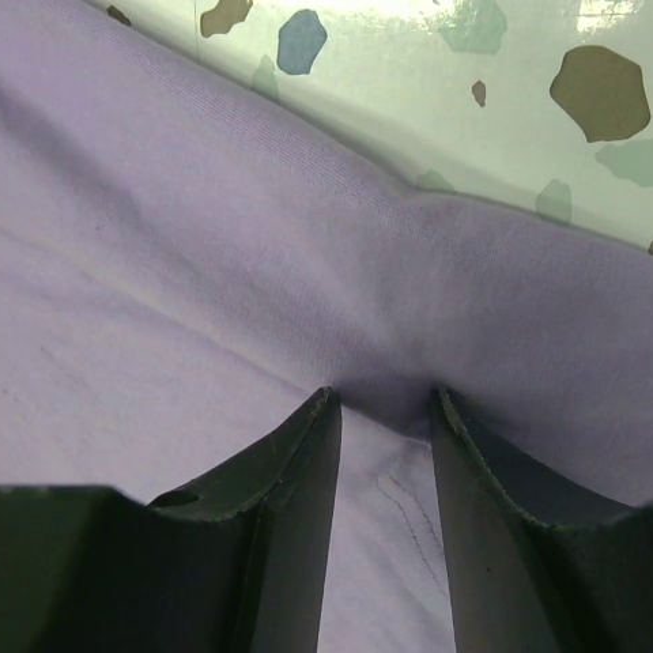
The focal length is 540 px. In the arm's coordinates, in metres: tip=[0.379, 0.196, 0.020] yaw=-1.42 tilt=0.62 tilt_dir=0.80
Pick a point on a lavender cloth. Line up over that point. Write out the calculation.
Lavender cloth: pixel (170, 259)
Going straight down, the gripper lands at: (388, 394)
Gap right in the picture ≈ -0.074 m
Gap up in the picture ≈ 0.031 m
Picture right, in the arm's axes = (cos(yaw), sin(yaw)) = (cos(-1.42), sin(-1.42)) = (0.150, -0.989)
Picture up, in the arm's axes = (-sin(yaw), cos(yaw)) = (0.989, 0.150)
Move = gap right × picture right + gap up × picture up = -0.074 × (0.150, -0.989) + 0.031 × (0.989, 0.150) = (0.020, 0.078) m
Target = tip + move = (0.379, 0.196) + (0.020, 0.078) = (0.399, 0.274) m
Length of the move = √(0.020² + 0.078²) = 0.081 m
Lined up before the move (within 0.02 m)? 0.081 ≥ 0.02, so no
